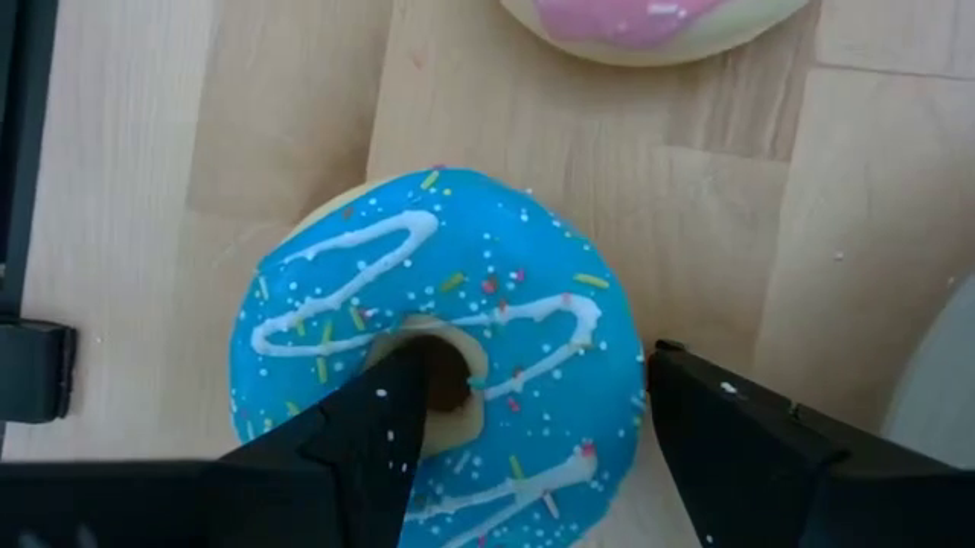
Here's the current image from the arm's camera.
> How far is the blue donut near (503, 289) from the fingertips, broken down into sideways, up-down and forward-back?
Left 0.8cm, up 2.4cm, back 1.7cm
